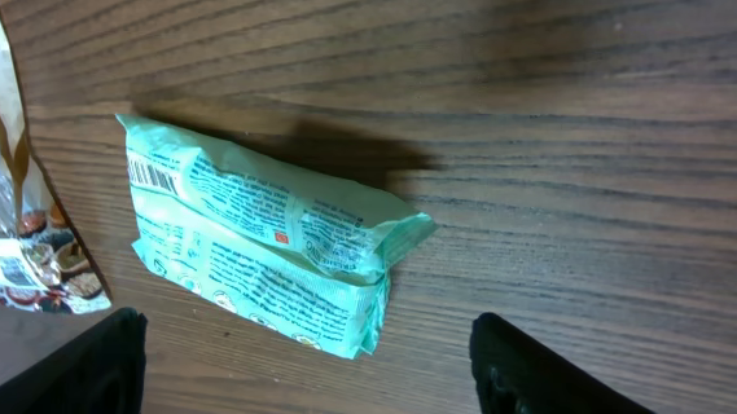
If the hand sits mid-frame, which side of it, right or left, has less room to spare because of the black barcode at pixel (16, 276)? left
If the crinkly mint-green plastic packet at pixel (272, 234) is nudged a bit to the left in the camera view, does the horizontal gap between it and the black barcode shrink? yes
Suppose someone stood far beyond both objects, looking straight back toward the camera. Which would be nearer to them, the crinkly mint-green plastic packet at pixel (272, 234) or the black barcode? the black barcode
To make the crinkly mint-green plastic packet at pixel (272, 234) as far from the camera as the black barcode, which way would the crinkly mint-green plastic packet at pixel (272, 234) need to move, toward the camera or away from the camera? away from the camera
